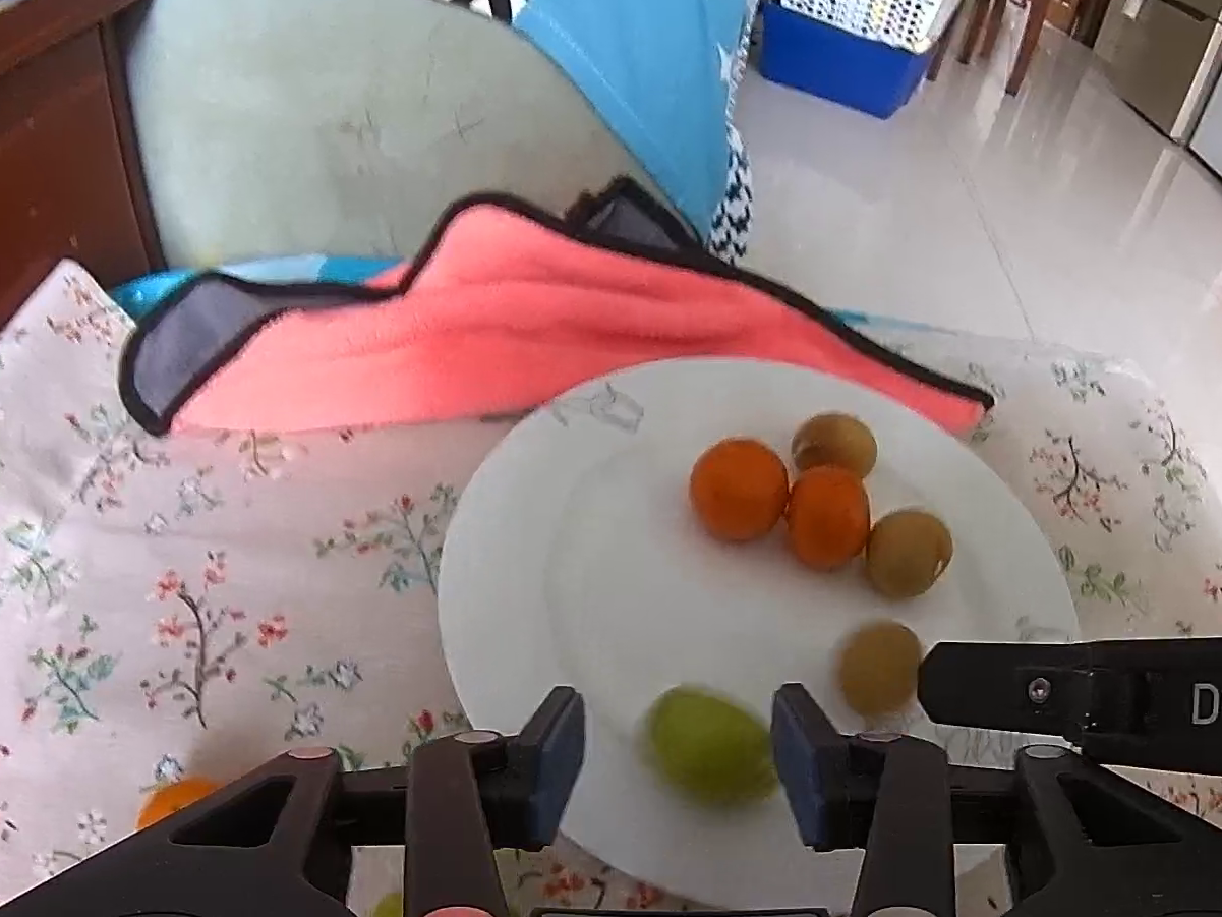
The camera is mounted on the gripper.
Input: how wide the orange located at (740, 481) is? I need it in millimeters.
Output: 31 millimeters
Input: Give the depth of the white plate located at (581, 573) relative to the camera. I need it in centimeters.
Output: About 23.1 centimeters from the camera.
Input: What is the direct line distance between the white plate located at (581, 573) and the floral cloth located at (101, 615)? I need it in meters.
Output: About 0.166 meters apart.
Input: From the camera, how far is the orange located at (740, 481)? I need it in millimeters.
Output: That's 235 millimeters.
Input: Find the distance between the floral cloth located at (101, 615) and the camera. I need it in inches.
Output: The floral cloth located at (101, 615) sits about 7.8 inches away.
